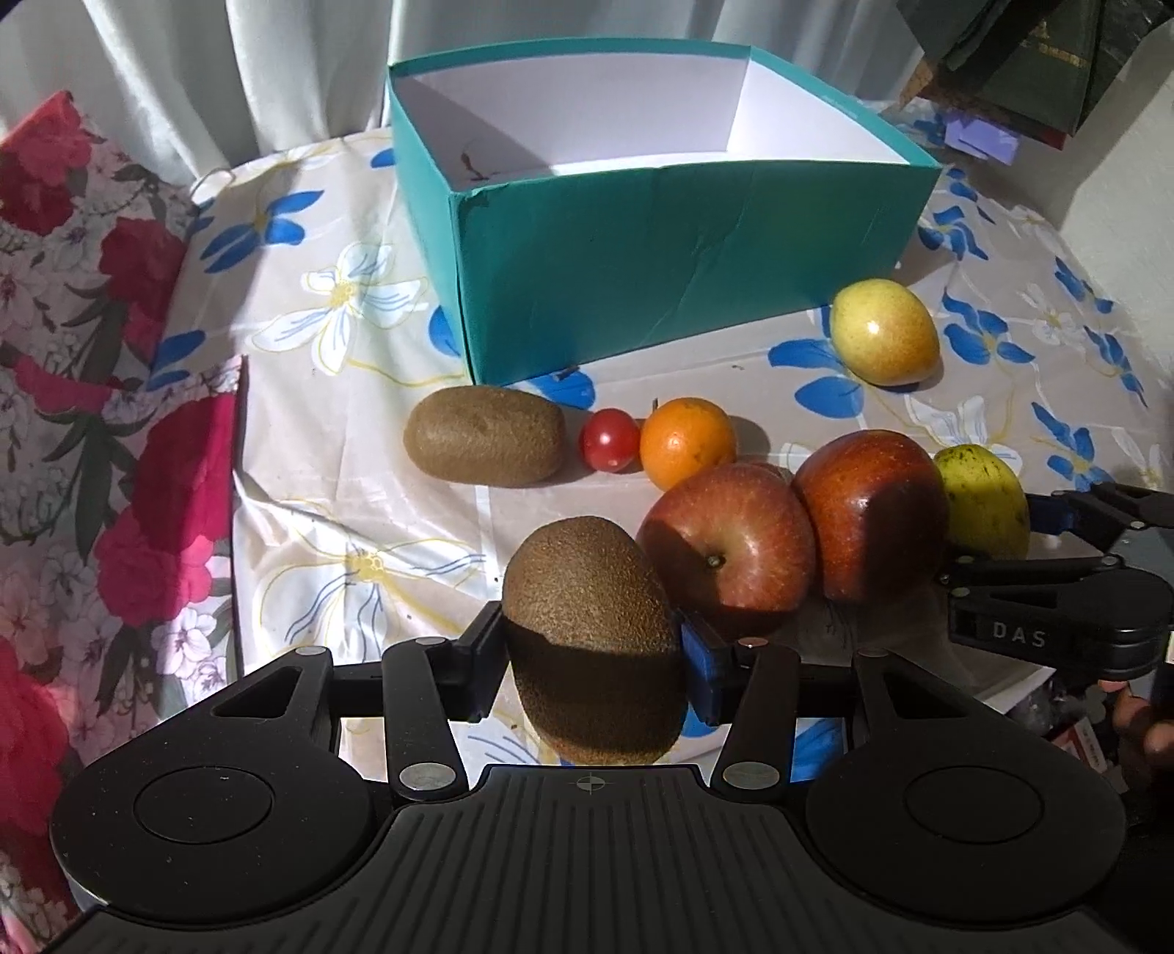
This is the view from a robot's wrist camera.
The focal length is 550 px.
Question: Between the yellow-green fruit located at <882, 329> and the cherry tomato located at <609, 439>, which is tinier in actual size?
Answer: cherry tomato

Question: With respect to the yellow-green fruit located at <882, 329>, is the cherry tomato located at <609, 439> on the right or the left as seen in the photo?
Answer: left

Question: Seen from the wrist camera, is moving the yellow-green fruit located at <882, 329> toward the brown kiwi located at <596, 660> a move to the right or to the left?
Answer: left

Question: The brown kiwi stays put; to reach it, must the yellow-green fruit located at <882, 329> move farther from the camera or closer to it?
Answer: closer

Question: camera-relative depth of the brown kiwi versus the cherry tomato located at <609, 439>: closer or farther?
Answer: closer

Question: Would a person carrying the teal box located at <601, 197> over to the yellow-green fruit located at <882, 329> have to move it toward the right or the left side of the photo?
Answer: right

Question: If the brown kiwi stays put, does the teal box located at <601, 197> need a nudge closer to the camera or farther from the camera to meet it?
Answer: closer

